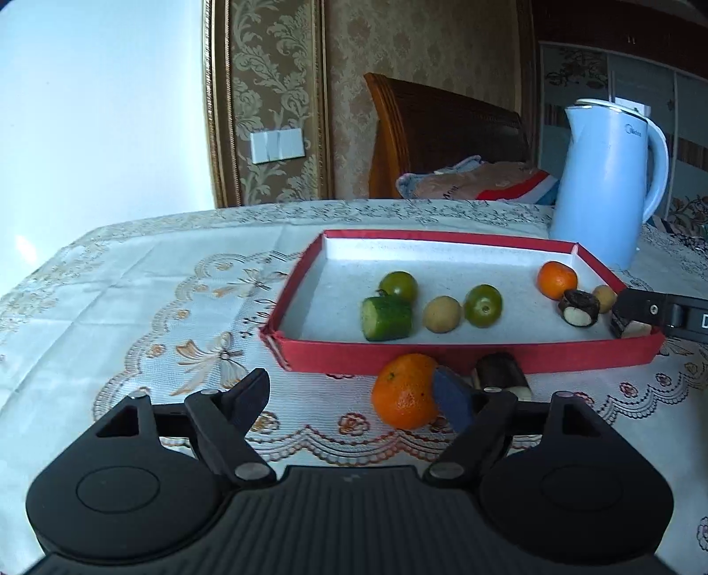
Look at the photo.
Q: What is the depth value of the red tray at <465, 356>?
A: about 192 mm
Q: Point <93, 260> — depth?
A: about 415 mm
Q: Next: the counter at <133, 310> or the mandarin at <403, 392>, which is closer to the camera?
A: the mandarin
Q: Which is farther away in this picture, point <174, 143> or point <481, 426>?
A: point <174, 143>
